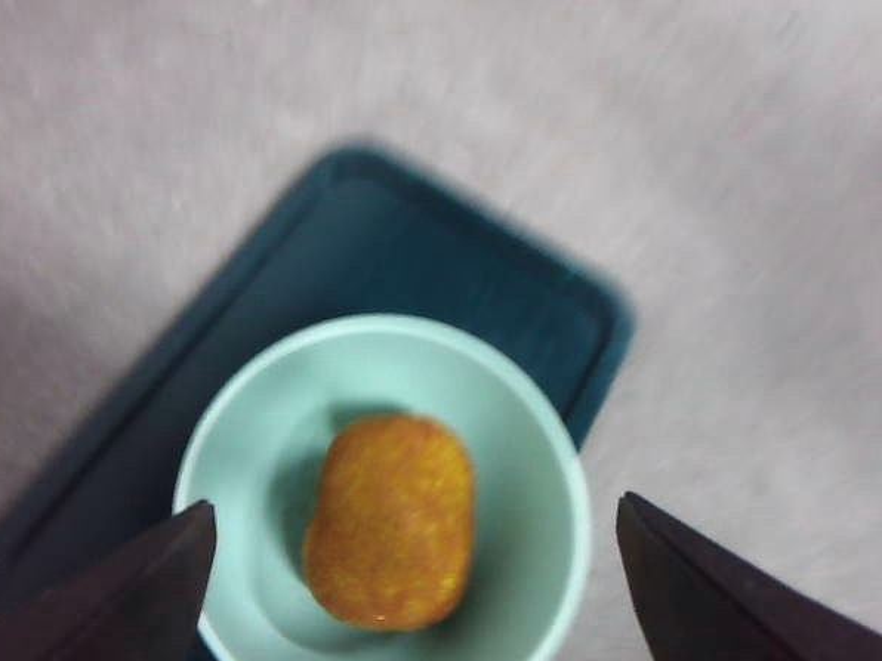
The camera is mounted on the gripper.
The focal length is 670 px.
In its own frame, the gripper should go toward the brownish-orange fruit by 1.1 cm to the left and 5.0 cm down.
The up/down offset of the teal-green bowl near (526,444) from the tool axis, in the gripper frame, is 3.8 cm down.
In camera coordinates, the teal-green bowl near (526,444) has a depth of 22.9 cm.
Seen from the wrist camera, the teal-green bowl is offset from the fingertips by 3.5 cm to the right.
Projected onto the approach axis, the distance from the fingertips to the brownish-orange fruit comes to 7.2 cm.
